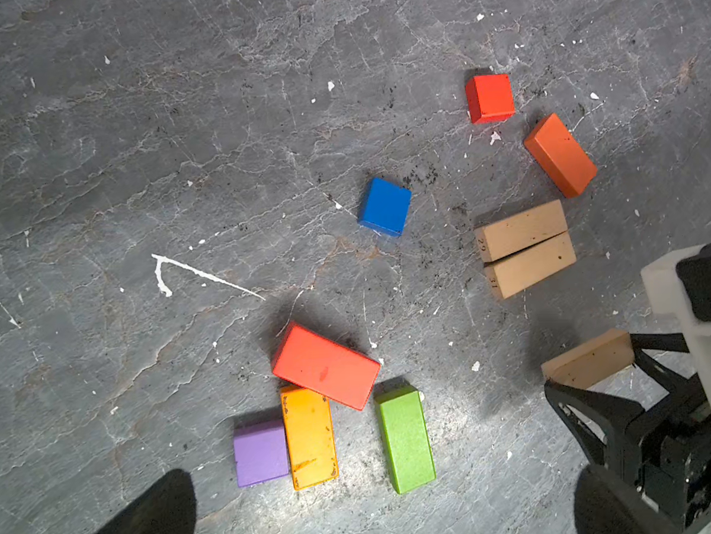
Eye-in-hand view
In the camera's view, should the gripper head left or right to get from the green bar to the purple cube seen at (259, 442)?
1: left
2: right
1
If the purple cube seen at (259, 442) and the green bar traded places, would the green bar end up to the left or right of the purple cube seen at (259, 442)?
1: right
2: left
2
